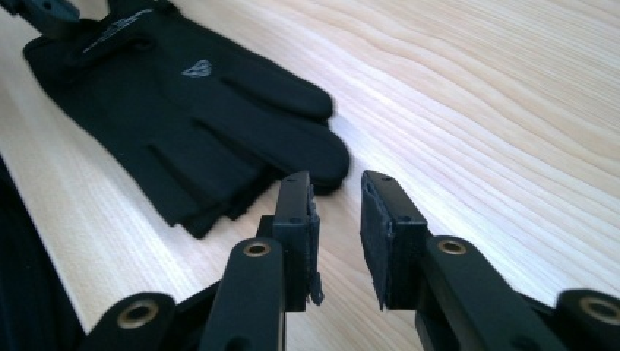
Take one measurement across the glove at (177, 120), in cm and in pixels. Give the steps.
Real size ≈ 9.8 cm
Opposite edges: (126, 168), (250, 53)
Apparent size = √((250 − 126)² + (168 − 53)²) = 169 px
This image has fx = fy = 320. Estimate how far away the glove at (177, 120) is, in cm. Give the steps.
Distance = focal length × real size / apparent size = 320 × 9.8 / 169 = 18.6 cm
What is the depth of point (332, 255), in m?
0.152
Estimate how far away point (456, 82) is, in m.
0.192
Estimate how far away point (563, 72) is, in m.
0.187
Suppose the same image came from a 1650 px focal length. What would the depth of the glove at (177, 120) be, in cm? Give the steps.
Distance = focal length × real size / apparent size = 1650 × 9.8 / 169 = 95.7 cm
